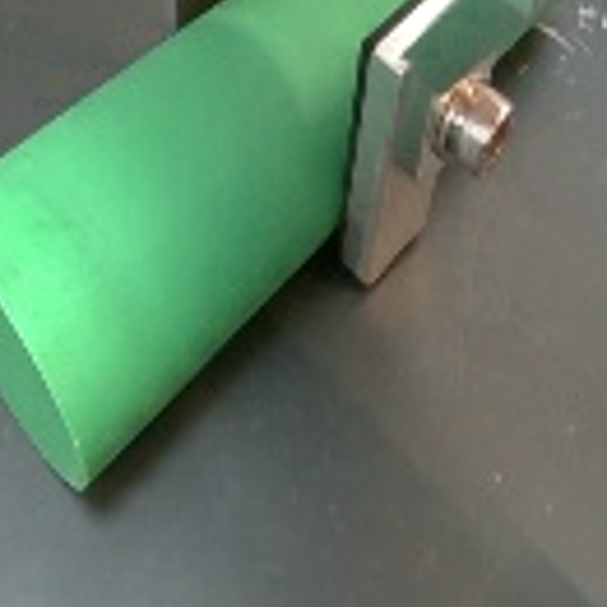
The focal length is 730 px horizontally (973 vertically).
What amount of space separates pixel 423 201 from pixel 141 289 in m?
0.057

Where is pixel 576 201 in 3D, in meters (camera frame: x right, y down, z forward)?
(0.057, -0.016, 0.157)

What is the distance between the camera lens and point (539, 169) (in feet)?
0.532

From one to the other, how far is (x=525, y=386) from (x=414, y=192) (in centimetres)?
3.2

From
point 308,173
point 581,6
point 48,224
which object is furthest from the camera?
point 581,6

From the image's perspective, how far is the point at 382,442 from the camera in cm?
12.3

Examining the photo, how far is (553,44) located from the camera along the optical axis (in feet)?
0.614

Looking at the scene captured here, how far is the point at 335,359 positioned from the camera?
131mm

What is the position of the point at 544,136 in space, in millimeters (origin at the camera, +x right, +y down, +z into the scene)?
(54, -28, 168)

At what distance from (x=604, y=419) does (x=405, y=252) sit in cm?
4.2

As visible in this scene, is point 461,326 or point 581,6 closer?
point 461,326

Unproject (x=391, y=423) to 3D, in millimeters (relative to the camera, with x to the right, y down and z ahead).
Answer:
(15, 15, 125)

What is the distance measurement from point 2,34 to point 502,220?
0.401 ft

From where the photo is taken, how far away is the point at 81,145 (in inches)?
4.52

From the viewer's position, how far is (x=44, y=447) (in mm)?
113

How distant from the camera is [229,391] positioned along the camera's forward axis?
0.125 metres

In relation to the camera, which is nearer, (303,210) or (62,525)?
(62,525)

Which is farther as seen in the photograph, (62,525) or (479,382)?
(479,382)

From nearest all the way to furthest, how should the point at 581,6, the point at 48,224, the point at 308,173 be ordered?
the point at 48,224 → the point at 308,173 → the point at 581,6

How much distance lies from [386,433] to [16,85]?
0.104 metres

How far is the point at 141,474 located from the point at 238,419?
0.018 meters

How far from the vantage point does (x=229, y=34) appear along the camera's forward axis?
0.134 metres

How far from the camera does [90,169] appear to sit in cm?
11.2
